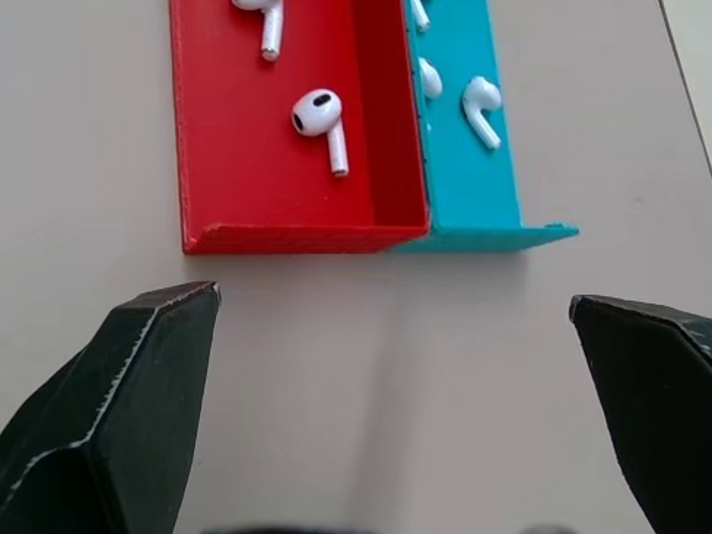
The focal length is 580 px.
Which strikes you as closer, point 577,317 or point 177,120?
point 577,317

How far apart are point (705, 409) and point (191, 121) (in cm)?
17.0

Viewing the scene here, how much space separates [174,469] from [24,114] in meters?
0.138

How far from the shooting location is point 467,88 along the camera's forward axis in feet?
0.807

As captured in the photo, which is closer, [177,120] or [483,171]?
[177,120]

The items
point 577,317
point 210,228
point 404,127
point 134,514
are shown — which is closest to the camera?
point 134,514

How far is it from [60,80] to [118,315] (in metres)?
0.135

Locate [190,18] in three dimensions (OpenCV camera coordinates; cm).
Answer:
(-5.8, -8.7, 20.0)

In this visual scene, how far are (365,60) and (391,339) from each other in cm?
10.7

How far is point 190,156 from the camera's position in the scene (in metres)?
0.189

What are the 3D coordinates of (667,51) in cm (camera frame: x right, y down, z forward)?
(19.9, -13.8, 36.6)

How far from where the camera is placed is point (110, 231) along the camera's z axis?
174 millimetres

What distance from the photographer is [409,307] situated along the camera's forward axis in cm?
22.0

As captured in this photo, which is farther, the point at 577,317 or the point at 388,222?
the point at 388,222

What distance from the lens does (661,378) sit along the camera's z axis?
76 millimetres

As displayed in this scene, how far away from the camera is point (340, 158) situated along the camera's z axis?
0.208m

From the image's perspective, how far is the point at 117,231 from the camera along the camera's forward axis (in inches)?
6.89

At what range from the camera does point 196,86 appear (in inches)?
7.69

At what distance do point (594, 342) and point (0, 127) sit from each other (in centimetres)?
16.7

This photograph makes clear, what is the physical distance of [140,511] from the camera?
0.066 m

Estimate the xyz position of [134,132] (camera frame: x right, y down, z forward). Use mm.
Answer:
(-71, -43, 185)

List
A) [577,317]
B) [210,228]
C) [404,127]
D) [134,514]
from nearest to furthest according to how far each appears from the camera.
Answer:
[134,514] → [577,317] → [210,228] → [404,127]

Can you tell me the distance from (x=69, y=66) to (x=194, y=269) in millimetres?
74
